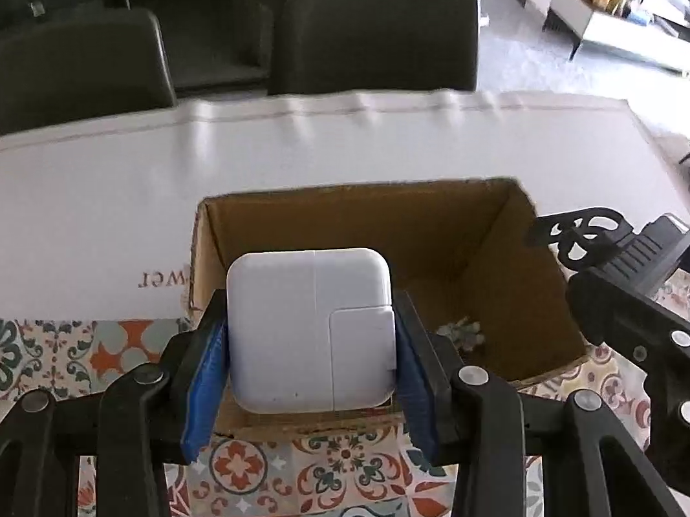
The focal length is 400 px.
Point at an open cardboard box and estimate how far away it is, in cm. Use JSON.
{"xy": [451, 227], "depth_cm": 30.8}
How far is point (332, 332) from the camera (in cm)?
9.7
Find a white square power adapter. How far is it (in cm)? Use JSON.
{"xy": [312, 331], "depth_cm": 9.7}
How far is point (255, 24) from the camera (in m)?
1.543
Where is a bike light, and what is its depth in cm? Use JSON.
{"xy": [638, 253], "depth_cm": 10.8}
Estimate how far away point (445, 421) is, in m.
0.065
